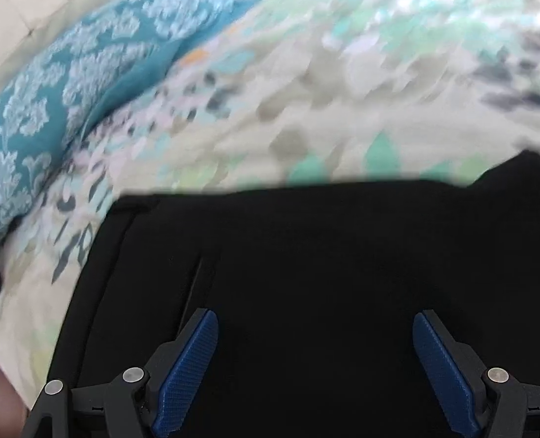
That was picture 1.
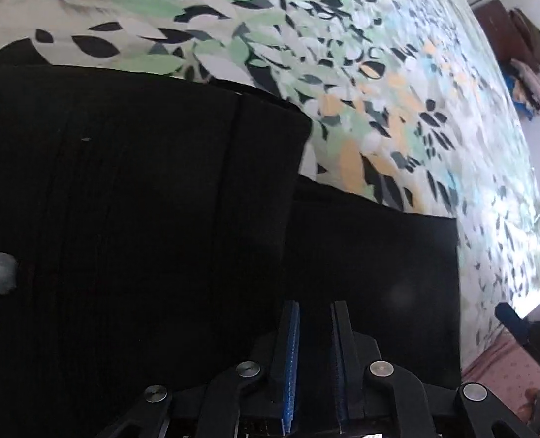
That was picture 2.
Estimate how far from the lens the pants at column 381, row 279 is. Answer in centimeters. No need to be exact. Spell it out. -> Twenty-two centimetres
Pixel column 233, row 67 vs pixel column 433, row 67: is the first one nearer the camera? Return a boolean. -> True
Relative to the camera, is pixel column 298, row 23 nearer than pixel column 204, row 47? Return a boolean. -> False
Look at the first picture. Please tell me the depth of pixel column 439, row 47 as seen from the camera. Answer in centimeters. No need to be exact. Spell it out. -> Twenty-five centimetres
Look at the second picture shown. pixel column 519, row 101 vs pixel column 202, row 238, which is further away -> Pixel column 519, row 101
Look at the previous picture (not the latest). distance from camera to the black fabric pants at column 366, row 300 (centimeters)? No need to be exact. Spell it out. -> Twelve centimetres
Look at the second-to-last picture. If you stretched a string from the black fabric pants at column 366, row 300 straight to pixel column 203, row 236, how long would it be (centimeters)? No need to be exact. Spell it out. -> Nine centimetres
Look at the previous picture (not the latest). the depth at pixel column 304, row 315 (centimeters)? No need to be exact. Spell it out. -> Thirteen centimetres
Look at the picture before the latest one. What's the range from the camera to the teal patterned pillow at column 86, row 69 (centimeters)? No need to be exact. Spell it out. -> Thirty-seven centimetres
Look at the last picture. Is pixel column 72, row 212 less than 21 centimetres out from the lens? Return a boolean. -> True
